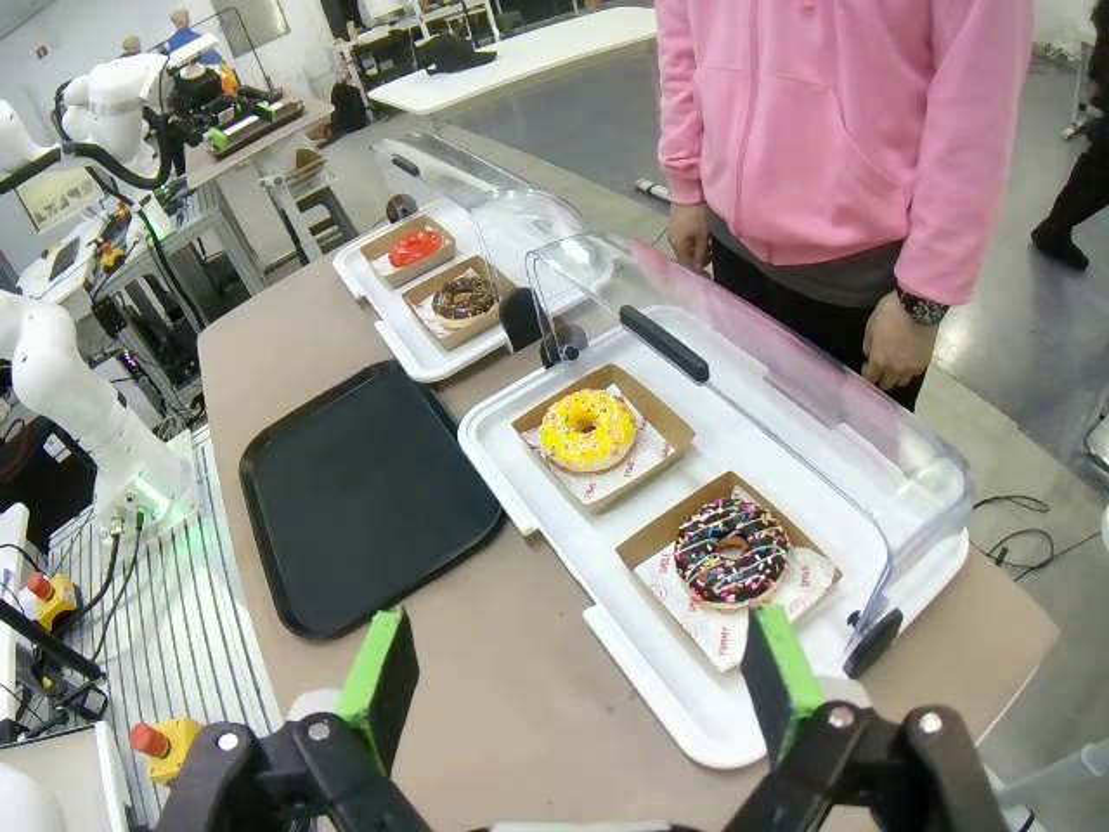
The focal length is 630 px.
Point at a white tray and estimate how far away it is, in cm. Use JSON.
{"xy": [702, 706], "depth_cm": 43.1}
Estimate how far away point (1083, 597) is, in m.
1.032
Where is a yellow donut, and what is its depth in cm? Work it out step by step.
Location: (586, 434)
Opposite edges: (541, 431), (635, 431)
Size in the image = 635 − 541 = 94 px
Real size ≈ 9.2 cm
Depth = focal length × real size ÷ size in the image = 630 × 9.2 ÷ 94 = 61.7 cm
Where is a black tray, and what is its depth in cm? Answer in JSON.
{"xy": [368, 498], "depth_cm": 66.2}
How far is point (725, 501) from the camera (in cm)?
50.9
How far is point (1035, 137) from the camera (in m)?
2.351
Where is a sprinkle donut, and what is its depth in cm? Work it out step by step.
Location: (730, 546)
Opposite edges: (674, 553), (787, 553)
Size in the image = 787 − 674 = 113 px
Real size ≈ 9.1 cm
Depth = focal length × real size ÷ size in the image = 630 × 9.1 ÷ 113 = 50.7 cm
